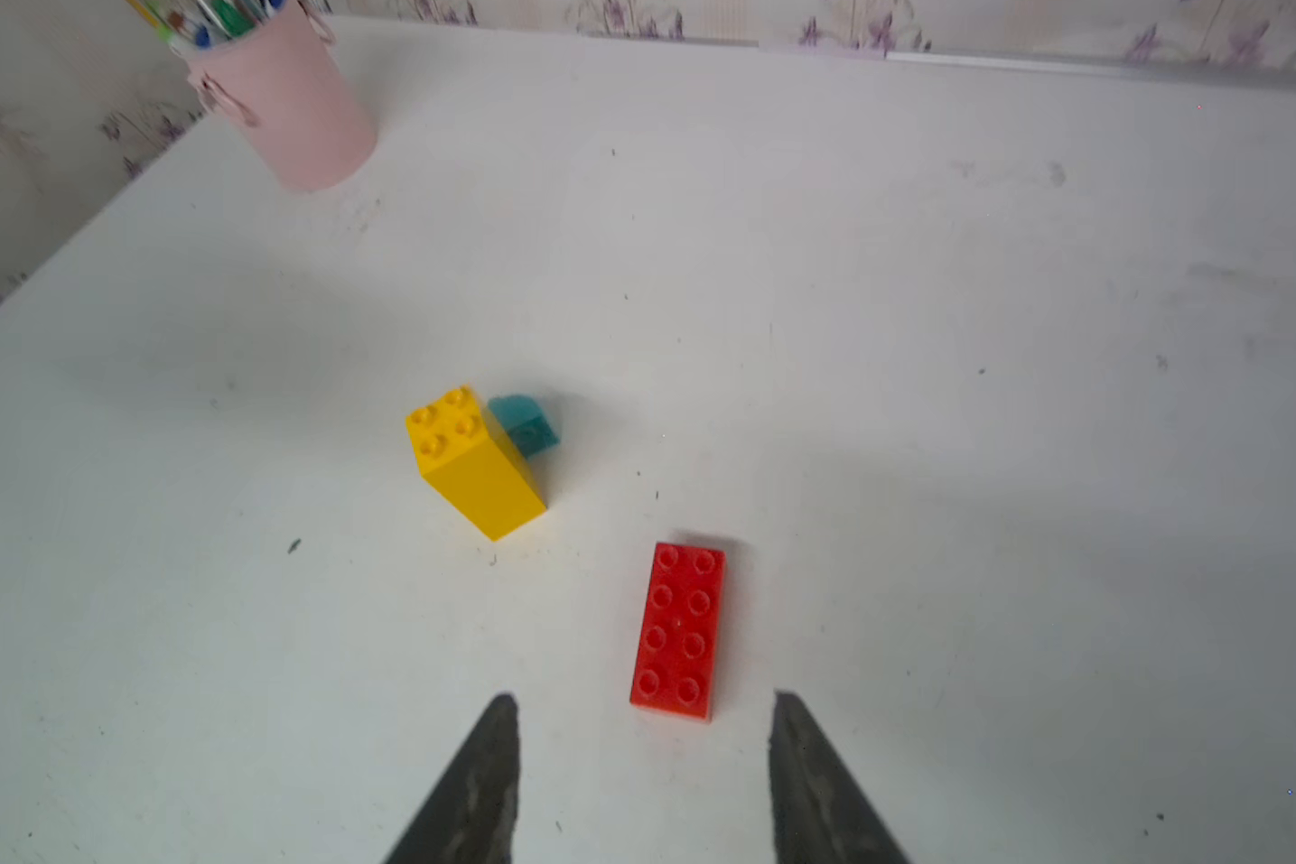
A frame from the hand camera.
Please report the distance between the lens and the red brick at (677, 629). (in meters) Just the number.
0.263
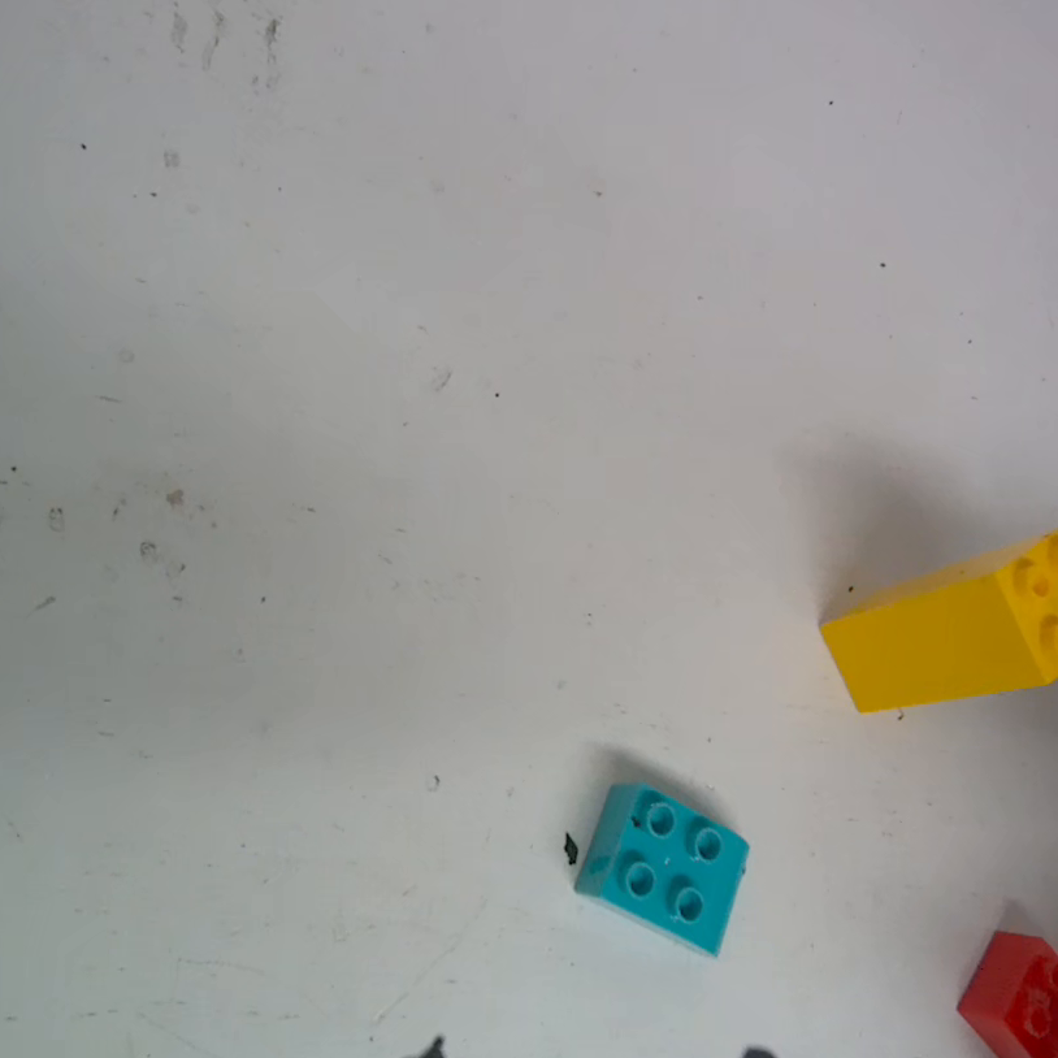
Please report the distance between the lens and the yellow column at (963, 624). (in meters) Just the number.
0.251
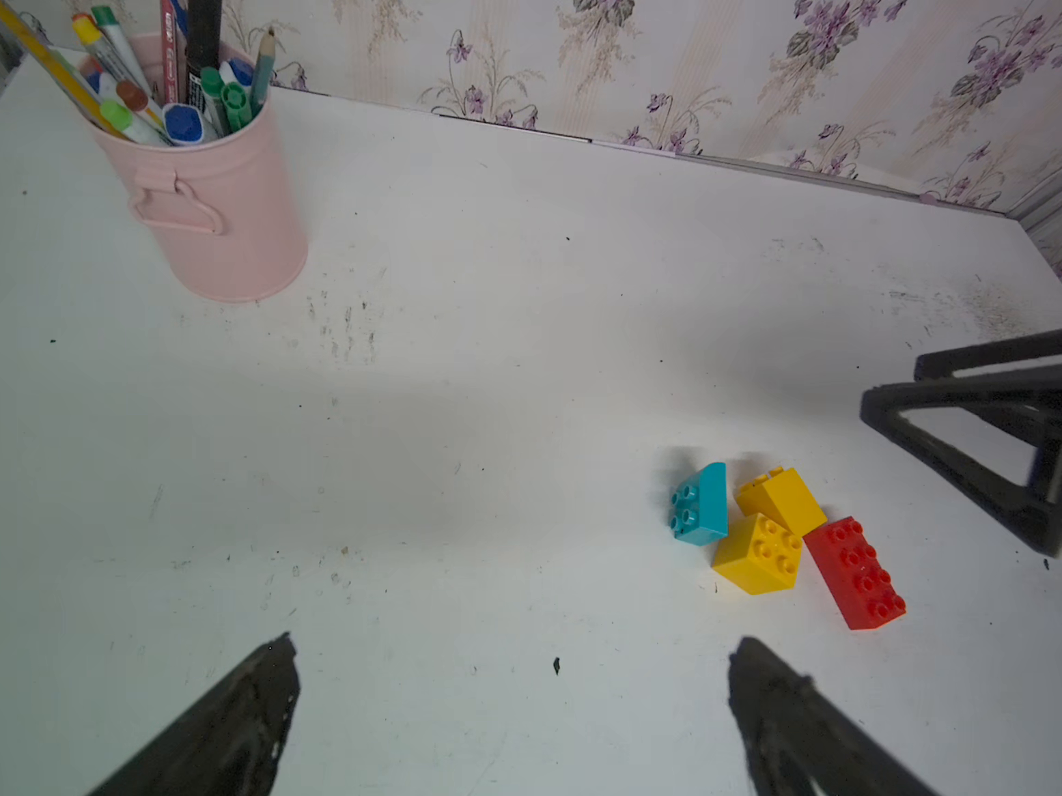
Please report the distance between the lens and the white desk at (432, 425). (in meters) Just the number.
0.319
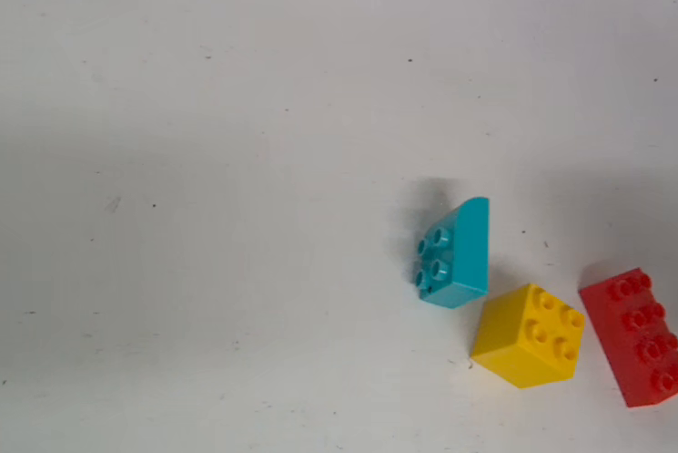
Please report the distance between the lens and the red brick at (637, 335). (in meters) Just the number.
0.332
